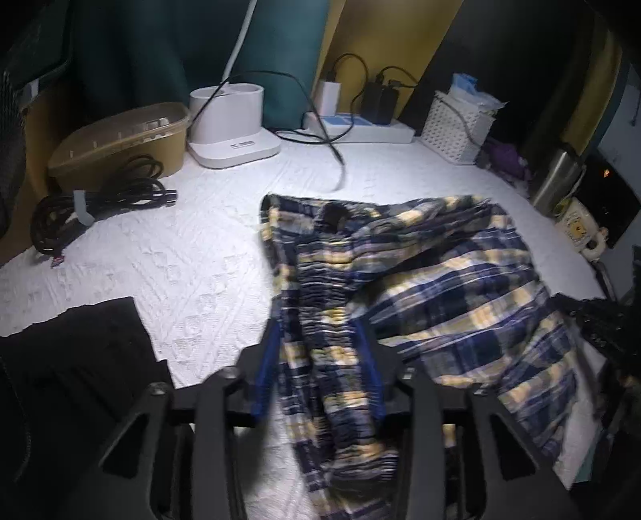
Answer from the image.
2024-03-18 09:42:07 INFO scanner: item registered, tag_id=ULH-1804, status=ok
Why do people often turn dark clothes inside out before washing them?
To reduce fading

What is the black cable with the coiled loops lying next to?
The tan plastic container

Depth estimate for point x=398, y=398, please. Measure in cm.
6.9 cm.

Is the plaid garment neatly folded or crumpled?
Crumpled

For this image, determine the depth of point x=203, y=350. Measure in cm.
11.9 cm.

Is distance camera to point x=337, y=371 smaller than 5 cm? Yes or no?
No.

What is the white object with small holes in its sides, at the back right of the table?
It is a white basket.

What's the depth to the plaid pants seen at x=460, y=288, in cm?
13.2 cm.

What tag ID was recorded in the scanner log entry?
The recorded tag ID is ULH-1804.

